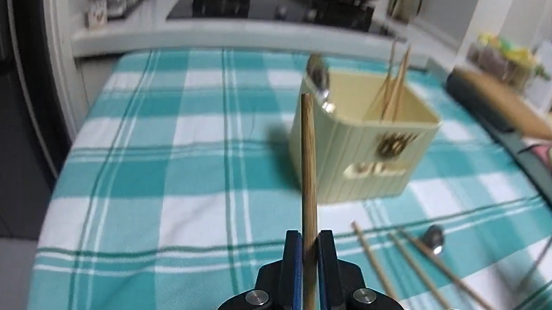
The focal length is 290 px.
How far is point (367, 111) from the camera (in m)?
0.433
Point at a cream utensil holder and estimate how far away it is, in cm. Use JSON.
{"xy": [368, 156], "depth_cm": 32.2}
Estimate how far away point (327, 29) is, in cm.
77.0
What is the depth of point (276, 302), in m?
0.074
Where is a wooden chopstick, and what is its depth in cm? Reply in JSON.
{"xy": [417, 243], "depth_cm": 33.6}
